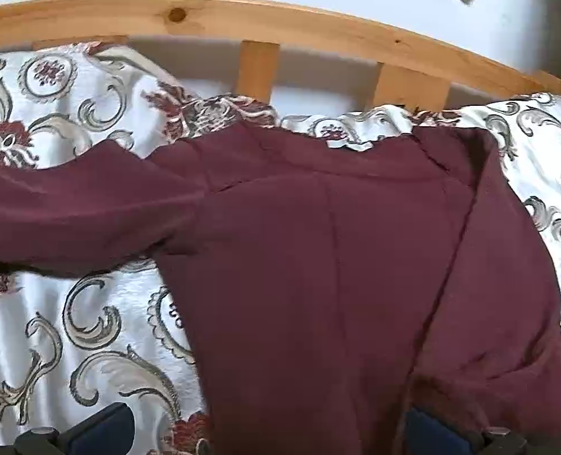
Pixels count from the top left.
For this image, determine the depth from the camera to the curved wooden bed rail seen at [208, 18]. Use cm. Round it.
46 cm.
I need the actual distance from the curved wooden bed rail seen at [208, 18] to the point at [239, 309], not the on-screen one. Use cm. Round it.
36 cm.
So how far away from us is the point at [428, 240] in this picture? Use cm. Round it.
37 cm.
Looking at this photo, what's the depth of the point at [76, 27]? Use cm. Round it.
42 cm.
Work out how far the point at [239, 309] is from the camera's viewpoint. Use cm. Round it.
29 cm.
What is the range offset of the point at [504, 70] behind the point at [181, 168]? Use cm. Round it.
19 cm.
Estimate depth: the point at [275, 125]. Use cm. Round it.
49 cm.
